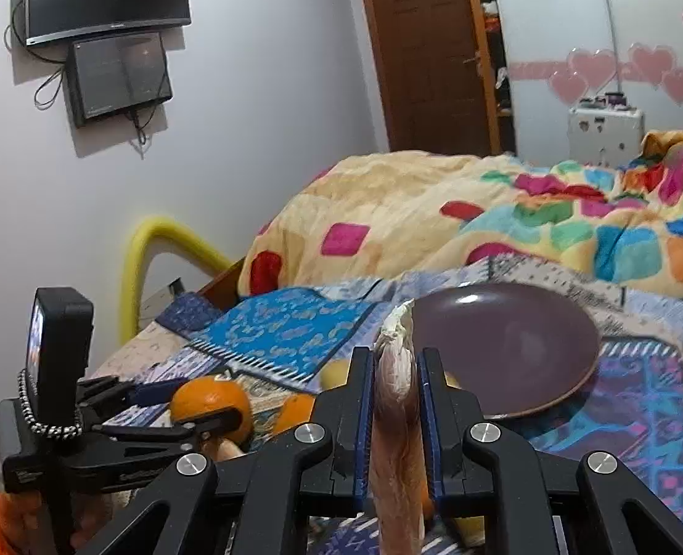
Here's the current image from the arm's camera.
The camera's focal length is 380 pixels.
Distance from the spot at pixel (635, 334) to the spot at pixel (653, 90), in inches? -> Roughly 76.9 inches
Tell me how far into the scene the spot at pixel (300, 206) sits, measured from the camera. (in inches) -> Roughly 34.8 inches
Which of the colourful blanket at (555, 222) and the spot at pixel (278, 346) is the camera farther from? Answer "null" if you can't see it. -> The colourful blanket at (555, 222)
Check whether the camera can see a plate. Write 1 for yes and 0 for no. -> 1
